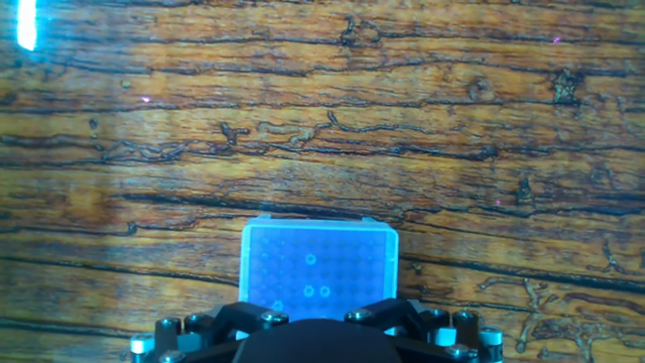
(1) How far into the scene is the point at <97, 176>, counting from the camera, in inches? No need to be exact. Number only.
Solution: 12
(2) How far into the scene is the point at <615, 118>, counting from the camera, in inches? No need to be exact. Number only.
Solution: 13
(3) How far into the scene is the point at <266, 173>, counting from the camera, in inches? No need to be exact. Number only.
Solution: 12
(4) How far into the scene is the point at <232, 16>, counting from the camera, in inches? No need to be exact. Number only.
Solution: 12
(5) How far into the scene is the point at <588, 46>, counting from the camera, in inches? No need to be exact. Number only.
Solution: 12
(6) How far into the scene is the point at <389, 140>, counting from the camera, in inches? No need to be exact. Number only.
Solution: 12
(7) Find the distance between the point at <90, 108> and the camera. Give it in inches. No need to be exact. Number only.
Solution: 12
